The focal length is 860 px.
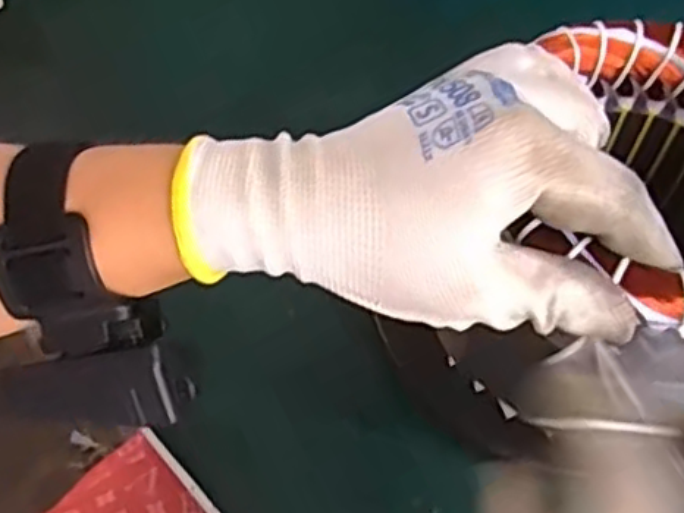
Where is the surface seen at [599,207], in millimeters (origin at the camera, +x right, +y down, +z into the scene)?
(78, -15, 263)

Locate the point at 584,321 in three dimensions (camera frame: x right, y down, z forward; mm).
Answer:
(77, 20, 277)

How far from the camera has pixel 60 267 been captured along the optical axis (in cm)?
27.8

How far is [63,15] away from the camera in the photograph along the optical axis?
1.790ft

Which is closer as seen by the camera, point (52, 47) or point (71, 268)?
point (71, 268)

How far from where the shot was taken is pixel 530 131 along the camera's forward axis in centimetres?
25.4

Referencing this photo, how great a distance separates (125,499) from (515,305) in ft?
1.347

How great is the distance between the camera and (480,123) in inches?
10.07

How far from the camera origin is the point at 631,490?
229 millimetres

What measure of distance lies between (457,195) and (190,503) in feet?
1.359

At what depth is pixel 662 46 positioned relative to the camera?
1.096ft

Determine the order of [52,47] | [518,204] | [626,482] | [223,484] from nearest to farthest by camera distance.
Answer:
[626,482]
[518,204]
[223,484]
[52,47]

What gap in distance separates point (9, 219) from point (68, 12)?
0.308 metres

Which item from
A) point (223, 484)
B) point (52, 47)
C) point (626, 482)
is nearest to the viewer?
point (626, 482)

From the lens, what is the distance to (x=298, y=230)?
26.5cm

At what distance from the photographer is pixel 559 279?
270 mm

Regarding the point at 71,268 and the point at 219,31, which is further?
the point at 219,31

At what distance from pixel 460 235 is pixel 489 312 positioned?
0.029 meters

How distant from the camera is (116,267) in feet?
0.949

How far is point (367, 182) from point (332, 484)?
18.2 cm

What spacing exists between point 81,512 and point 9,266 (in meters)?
0.353

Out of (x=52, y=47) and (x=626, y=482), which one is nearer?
(x=626, y=482)

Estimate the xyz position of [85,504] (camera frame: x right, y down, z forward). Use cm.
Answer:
(-17.3, 16.7, 58.8)
